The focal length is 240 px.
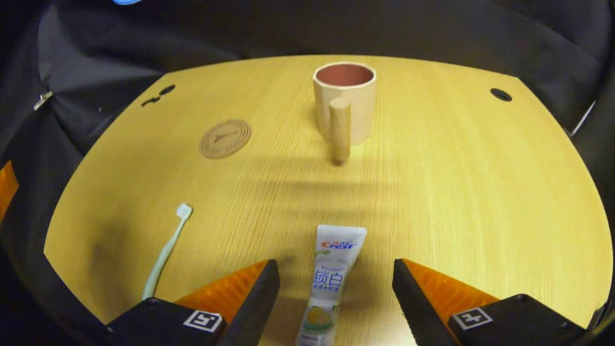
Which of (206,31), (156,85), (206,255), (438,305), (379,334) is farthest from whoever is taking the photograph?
(156,85)

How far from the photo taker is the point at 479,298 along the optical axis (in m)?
0.073

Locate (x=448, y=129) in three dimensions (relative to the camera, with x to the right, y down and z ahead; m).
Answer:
(0.223, -0.078, 0.316)

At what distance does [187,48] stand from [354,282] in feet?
2.498

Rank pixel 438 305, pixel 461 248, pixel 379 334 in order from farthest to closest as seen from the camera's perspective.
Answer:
pixel 461 248
pixel 379 334
pixel 438 305

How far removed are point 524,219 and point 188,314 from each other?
34.8cm

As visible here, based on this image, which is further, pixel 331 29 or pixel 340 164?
pixel 331 29

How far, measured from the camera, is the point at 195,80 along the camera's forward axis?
22.42 inches

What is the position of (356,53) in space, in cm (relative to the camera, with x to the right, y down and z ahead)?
(11.8, -34.5, 50.8)

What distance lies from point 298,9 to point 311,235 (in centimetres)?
51.3

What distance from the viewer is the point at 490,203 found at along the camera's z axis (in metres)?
0.223

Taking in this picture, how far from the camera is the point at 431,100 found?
36.9cm

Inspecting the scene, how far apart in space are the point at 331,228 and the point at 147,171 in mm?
342

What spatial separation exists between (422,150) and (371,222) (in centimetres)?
14.4

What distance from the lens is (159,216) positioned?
285 millimetres

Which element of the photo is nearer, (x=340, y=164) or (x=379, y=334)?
(x=379, y=334)

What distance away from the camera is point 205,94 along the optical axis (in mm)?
495

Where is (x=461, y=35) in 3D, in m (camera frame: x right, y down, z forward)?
(0.349, -0.363, 0.358)

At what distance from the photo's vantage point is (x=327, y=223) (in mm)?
251

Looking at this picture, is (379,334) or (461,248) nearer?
(379,334)

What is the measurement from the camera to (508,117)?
1.027 ft

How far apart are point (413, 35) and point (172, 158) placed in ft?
1.912

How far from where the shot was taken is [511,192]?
0.734 ft
